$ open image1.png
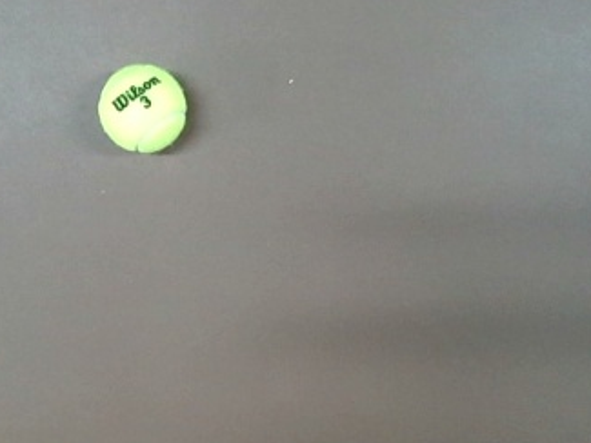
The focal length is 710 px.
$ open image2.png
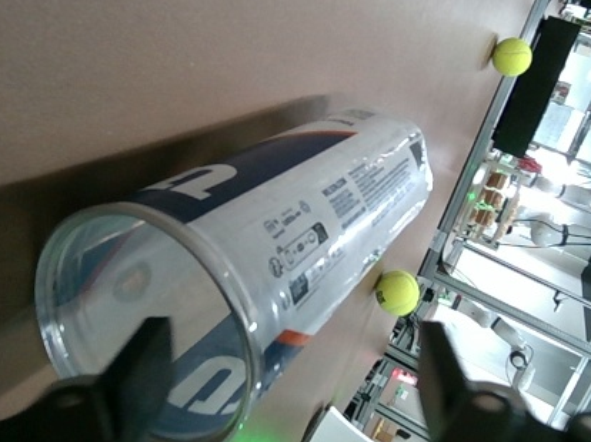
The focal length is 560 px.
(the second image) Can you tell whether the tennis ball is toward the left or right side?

Right

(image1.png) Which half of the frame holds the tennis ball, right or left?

Left

